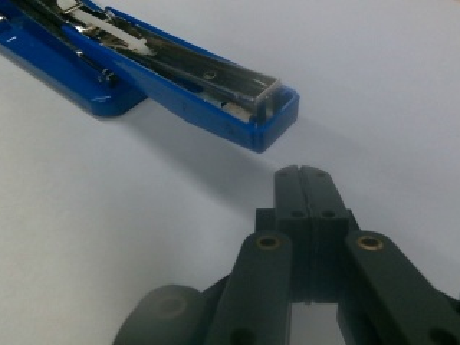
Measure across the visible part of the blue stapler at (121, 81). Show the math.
Physical size: about 4.5 cm
Endpoints: (107, 115), (146, 25)
Apparent size = sqrt((146 - 107)^2 + (115 - 25)^2) = 98 px
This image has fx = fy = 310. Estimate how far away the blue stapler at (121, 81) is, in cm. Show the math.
Distance = focal length * physical size / apparent size = 310 * 4.5 / 98 = 14.2 cm
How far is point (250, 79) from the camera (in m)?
0.102
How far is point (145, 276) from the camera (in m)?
0.113
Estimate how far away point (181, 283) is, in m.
0.112
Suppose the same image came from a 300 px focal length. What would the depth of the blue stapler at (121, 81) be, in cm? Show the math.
Distance = focal length * physical size / apparent size = 300 * 4.5 / 98 = 13.8 cm
